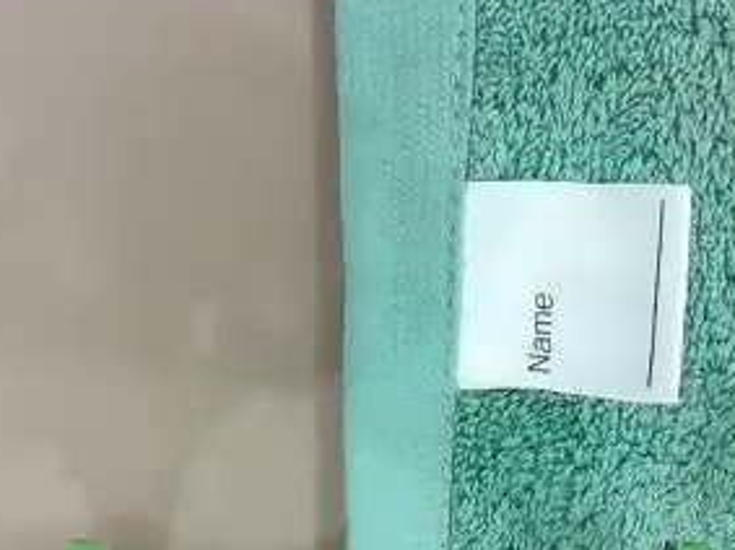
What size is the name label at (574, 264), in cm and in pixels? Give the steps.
Physical size ≈ 3.1 cm
Opposite edges: (569, 392), (578, 185)
Apparent size = √((578 − 569)² + (392 − 185)²) = 207 px
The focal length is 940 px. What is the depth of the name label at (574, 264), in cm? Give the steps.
Distance from the camera = focal length × physical size ÷ apparent size = 940 × 3.1 ÷ 207 = 14.1 cm
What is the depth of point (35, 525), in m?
0.144
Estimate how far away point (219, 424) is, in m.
0.140
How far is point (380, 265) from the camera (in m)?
0.132
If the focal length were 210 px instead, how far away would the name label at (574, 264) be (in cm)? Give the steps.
Distance from the camera = focal length × physical size ÷ apparent size = 210 × 3.1 ÷ 207 = 3.1 cm
